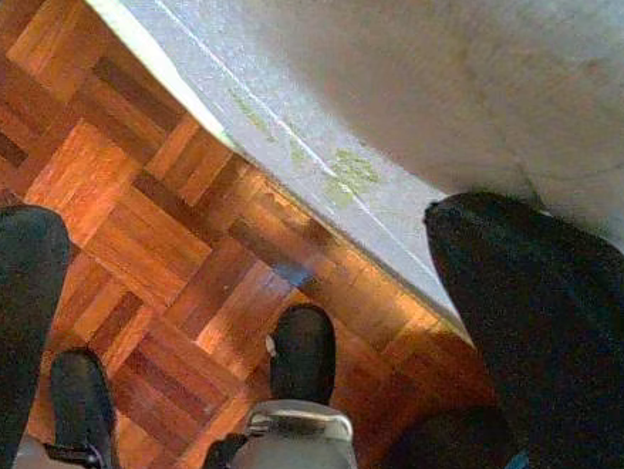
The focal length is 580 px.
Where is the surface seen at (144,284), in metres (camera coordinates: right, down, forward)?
(-0.197, 0.059, 0.662)

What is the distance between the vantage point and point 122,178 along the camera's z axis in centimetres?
65.9

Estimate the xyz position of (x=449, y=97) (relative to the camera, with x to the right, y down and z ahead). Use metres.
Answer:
(0.021, -0.021, 0.090)

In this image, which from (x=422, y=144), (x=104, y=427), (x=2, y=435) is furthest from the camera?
(x=104, y=427)

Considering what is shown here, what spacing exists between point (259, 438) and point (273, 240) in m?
0.370

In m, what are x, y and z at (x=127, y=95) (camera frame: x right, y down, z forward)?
(-0.217, -0.163, 0.659)

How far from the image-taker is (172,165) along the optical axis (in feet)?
2.162

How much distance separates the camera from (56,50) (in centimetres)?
65.7

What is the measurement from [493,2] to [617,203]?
0.107 ft

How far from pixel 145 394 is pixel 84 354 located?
8.7cm

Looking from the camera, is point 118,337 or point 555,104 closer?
point 555,104

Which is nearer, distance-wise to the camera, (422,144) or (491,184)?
(491,184)

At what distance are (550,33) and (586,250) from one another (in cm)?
2.7

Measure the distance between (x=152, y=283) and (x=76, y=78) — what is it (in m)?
0.259

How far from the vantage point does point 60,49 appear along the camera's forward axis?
0.657m

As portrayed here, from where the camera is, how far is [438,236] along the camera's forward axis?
9.5 cm

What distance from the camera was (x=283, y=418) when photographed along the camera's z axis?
0.339m

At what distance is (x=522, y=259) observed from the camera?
77 millimetres

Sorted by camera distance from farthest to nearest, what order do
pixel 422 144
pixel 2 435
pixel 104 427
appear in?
pixel 104 427 → pixel 422 144 → pixel 2 435

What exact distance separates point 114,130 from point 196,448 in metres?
0.387

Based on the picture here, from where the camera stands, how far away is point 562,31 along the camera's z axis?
63mm

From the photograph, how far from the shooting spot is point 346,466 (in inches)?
11.07

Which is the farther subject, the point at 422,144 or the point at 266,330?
the point at 266,330
